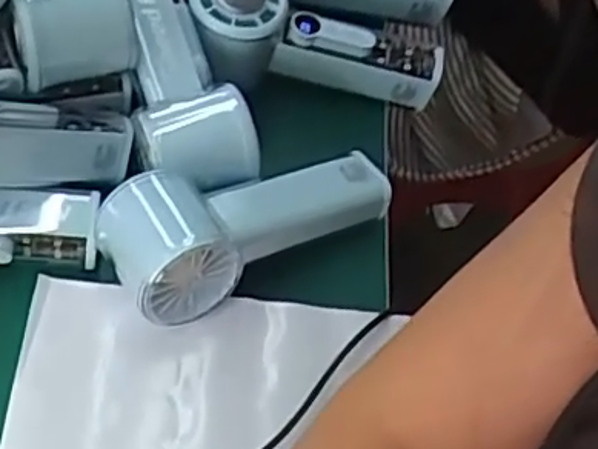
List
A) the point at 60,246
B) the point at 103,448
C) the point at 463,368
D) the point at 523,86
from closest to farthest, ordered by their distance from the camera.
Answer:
the point at 463,368, the point at 103,448, the point at 60,246, the point at 523,86

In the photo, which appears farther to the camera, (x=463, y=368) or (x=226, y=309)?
(x=226, y=309)

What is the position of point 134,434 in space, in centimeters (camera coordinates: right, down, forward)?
(-7.9, 10.0, 40.8)

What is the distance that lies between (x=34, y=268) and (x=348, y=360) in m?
0.169

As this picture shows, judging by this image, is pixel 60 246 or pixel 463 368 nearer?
pixel 463 368

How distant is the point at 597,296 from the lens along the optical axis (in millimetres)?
286

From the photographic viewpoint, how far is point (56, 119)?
441 millimetres

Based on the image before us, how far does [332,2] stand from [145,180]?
20.9 cm

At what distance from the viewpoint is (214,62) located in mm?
509

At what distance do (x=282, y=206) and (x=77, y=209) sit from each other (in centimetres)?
11.0

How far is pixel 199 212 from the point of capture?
0.425 m

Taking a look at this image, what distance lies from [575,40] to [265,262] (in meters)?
0.416

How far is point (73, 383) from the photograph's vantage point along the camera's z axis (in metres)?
0.411

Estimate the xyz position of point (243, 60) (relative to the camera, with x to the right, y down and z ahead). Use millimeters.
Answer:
(-33, -97, 510)

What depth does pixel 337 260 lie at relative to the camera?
1.578 feet

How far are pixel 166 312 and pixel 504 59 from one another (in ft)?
1.481

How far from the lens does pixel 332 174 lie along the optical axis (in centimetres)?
47.5

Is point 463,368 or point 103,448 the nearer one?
point 463,368

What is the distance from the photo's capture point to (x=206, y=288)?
16.86 inches

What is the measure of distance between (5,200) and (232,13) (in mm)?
166

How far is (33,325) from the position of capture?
1.396ft

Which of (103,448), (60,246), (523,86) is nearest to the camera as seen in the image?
(103,448)

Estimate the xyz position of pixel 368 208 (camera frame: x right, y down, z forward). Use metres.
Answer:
(0.038, -0.009, 0.476)
